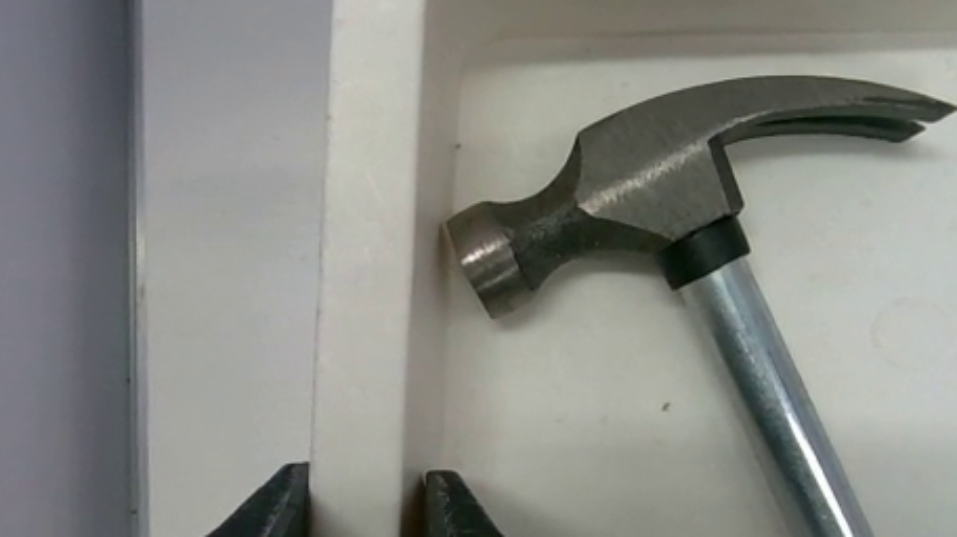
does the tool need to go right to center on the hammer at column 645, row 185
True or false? True
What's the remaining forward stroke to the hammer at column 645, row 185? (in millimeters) About 27 mm.
